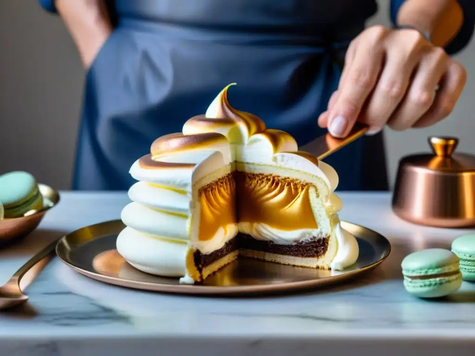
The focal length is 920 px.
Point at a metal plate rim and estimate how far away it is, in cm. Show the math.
Position in the image: (215, 289)
Edges: (60, 260), (378, 264)
Apparent span = √((378 - 60)² + (264 - 260)²) = 318 px
Physical span ≈ 23.2 cm
Distance from the camera = focal length · physical span / apparent span = 920 · 23.2 / 318 = 67.1 cm
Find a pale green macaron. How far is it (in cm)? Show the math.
Position in the image: (432, 273)
Edges: (402, 273), (461, 273)
Apparent span = 461 - 402 = 59 px
Physical span ≈ 4.2 cm
Distance from the camera = focal length · physical span / apparent span = 920 · 4.2 / 59 = 65.5 cm
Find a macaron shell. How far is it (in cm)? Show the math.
Position in the image: (429, 261)
Edges: (401, 265), (458, 257)
Apparent span = √((458 - 401)² + (265 - 257)²) = 58 px
Physical span ≈ 4.2 cm
Distance from the camera = focal length · physical span / apparent span = 920 · 4.2 / 58 = 66.6 cm
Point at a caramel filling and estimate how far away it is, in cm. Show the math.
Position in the image: (254, 203)
Edges: (200, 204), (310, 202)
Apparent span = √((310 - 200)² + (204 - 202)²) = 110 px
Physical span ≈ 9.1 cm
Distance from the camera = focal length · physical span / apparent span = 920 · 9.1 / 110 = 76.1 cm
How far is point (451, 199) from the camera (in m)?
0.87
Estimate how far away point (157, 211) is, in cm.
71.6
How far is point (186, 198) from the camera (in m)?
0.70
